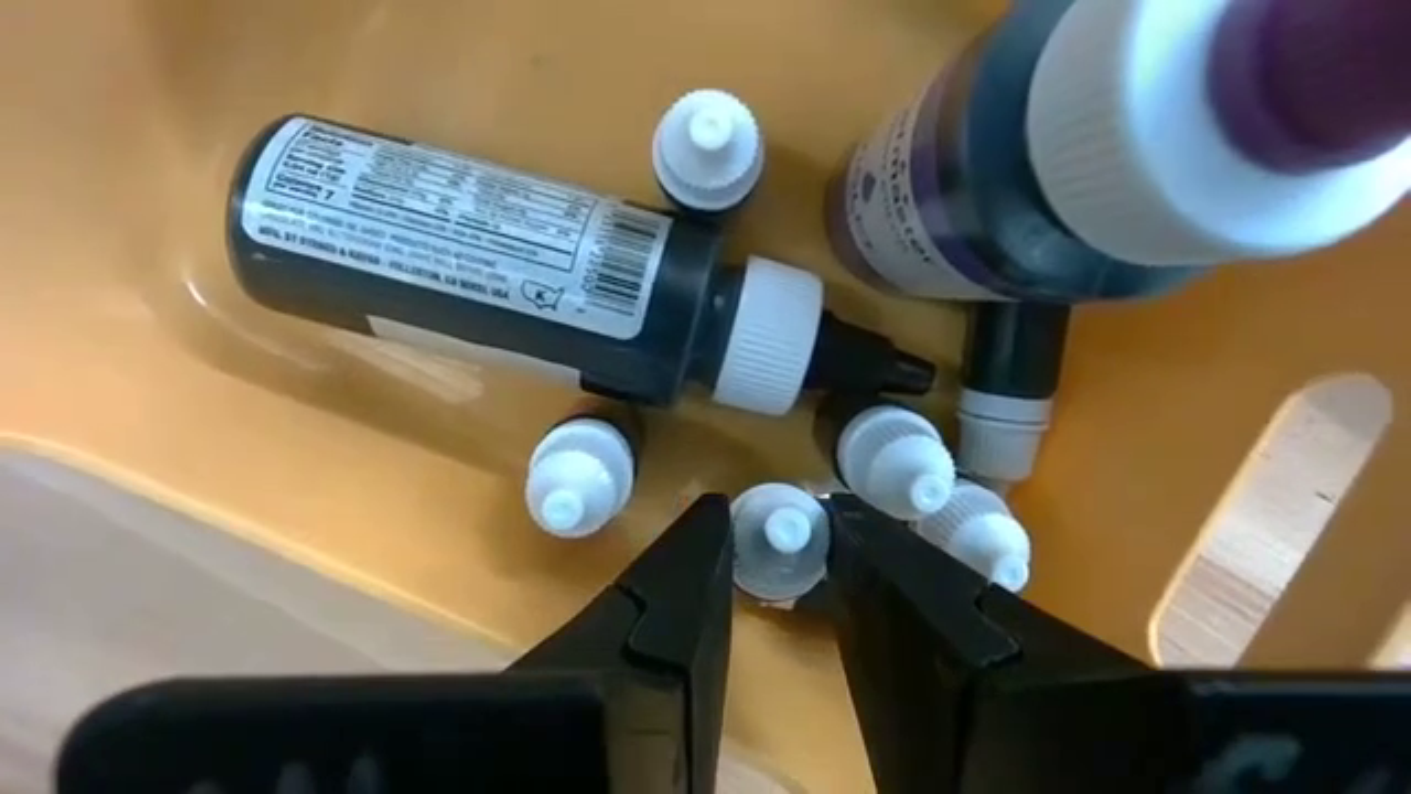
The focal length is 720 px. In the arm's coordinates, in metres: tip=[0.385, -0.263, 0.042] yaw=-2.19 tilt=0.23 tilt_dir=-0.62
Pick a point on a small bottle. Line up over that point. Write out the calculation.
Small bottle: at (777, 530)
Going straight down, the gripper lands at: (786, 520)
Offset right in the picture: about -0.001 m
Offset up in the picture: about 0.000 m
Picture right, in the arm's axes = (cos(yaw), sin(yaw)) = (cos(-2.19), sin(-2.19)) = (-0.580, -0.814)
Picture up, in the arm's axes = (-sin(yaw), cos(yaw)) = (0.814, -0.580)
Move = offset right * picture right + offset up * picture up = -0.001 * (-0.580, -0.814) + 0.000 * (0.814, -0.580) = (0.001, 0.001) m
New position = tip + move = (0.385, -0.263) + (0.001, 0.001) = (0.386, -0.262) m
Distance to move = sqrt(0.001^2 + 0.001^2) = 0.001 m
Lined up already (within 0.02 m)? 0.001 < 0.02, so yes
